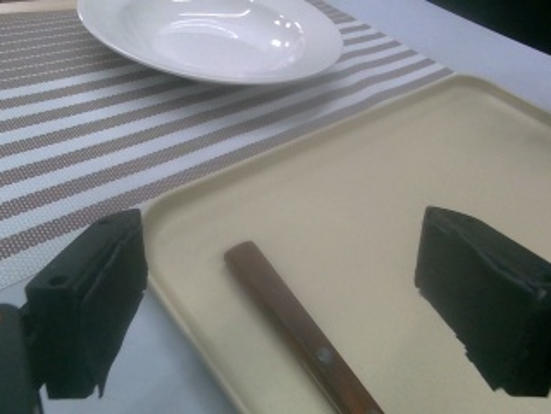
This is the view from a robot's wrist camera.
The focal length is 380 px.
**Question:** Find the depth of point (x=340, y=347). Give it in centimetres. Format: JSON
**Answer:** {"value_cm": 16.6}

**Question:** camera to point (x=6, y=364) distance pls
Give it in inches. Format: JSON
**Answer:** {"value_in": 1.9}

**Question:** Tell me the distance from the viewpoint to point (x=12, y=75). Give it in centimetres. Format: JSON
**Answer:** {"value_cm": 24.6}

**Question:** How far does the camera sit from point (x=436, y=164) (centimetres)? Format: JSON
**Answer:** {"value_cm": 28.0}

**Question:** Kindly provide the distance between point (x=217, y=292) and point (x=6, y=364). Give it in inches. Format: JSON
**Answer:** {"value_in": 4.8}

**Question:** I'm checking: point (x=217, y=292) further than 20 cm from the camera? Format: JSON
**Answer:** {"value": false}

